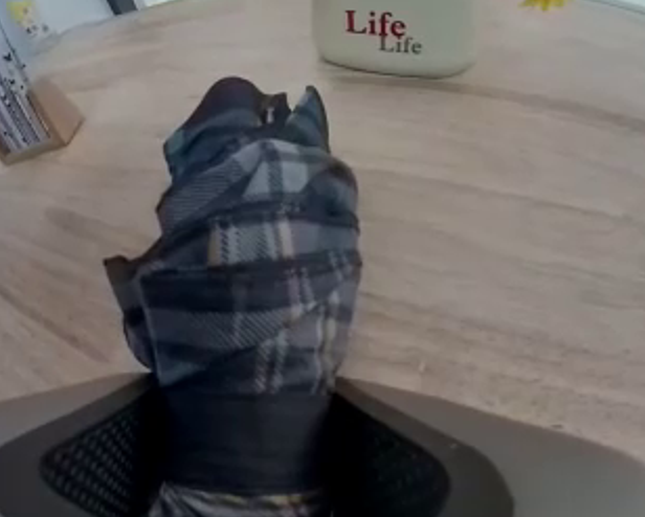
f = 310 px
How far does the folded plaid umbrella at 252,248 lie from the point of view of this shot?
about 6.8 cm
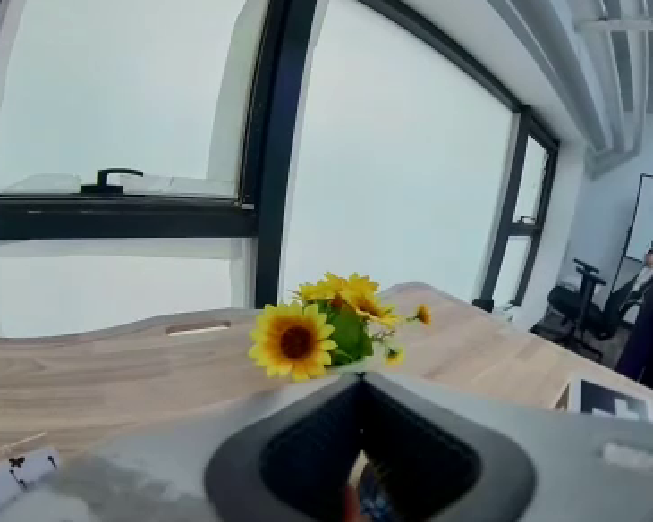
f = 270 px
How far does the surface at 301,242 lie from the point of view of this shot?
about 94.3 cm
